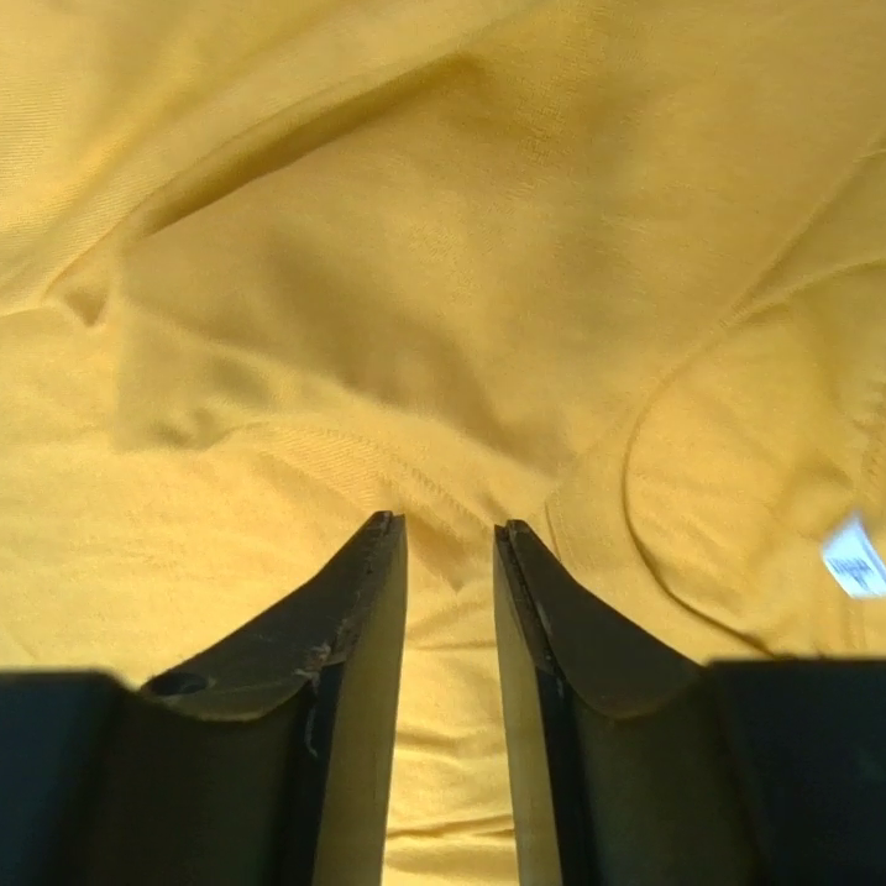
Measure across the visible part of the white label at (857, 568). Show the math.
Real size ≈ 1.8 cm
Edge pixels: (836, 530), (874, 598)
Apparent size = sqrt((874 - 836)^2 + (598 - 530)^2) = 78 px
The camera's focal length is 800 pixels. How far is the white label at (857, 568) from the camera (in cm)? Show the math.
Depth = focal length * real size / apparent size = 800 * 1.8 / 78 = 18.5 cm
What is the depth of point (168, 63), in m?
0.16
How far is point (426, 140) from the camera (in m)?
0.16
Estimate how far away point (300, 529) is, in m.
0.23
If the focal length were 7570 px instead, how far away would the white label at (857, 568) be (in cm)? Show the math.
Depth = focal length * real size / apparent size = 7570 * 1.8 / 78 = 174.7 cm
